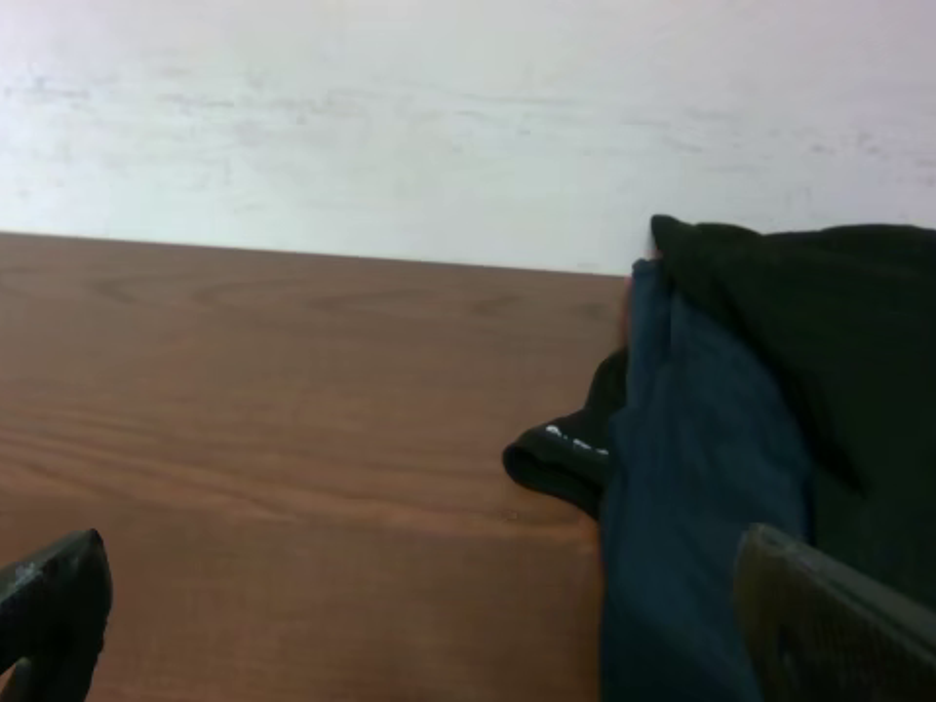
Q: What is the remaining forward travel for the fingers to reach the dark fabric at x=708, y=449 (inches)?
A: About 7.5 inches.
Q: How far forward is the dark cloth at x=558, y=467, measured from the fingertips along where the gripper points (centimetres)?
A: About 21.7 centimetres.
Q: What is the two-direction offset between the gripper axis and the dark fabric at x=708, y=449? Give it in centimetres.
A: 14.2 centimetres right / 10.2 centimetres down.
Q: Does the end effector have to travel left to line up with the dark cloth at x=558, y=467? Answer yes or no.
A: No.
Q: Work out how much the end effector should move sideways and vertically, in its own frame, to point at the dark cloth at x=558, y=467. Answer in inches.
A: 3.0 inches right / 5.2 inches down.
